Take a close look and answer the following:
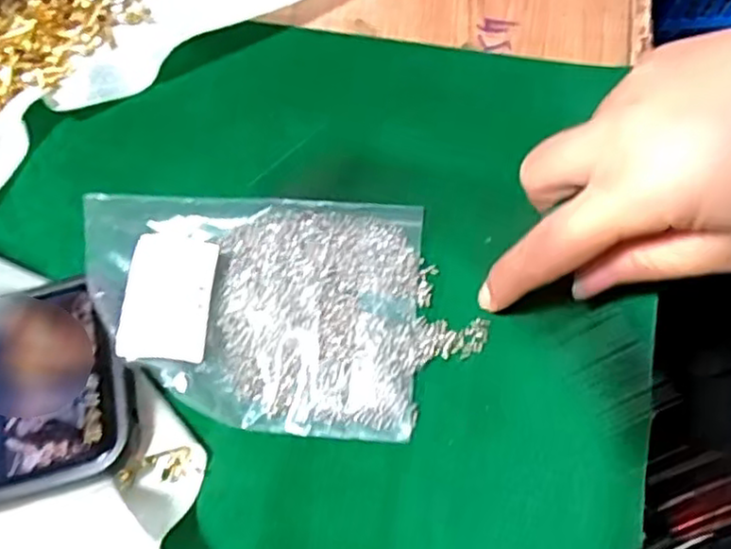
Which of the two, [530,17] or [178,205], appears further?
[530,17]

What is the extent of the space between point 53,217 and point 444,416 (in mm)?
183

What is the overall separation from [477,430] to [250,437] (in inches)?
3.31

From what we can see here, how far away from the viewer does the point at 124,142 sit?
306mm

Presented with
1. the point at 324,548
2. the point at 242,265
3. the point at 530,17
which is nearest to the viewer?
the point at 324,548

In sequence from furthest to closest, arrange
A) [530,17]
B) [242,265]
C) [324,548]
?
[530,17] > [242,265] > [324,548]

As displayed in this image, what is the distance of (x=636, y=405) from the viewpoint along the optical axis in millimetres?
252

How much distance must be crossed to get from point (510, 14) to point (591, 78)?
51 millimetres

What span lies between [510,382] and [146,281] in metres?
0.143

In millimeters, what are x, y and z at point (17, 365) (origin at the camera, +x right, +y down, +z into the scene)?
(-129, 34, 261)

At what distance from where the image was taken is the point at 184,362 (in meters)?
0.252

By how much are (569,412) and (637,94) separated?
0.374 feet

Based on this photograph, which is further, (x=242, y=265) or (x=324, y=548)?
(x=242, y=265)

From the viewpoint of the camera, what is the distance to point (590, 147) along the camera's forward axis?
0.228 metres

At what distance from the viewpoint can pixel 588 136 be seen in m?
0.230

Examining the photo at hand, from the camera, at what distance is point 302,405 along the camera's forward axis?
26.2cm

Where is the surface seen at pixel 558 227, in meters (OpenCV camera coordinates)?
(0.063, -0.015, 0.227)

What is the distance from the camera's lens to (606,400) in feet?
0.836

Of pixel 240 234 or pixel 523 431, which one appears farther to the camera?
pixel 240 234

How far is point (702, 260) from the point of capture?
0.224 metres

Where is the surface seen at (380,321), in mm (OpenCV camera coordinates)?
(6, 18, 271)

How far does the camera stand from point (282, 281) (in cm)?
27.8

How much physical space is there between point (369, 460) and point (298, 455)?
0.086ft
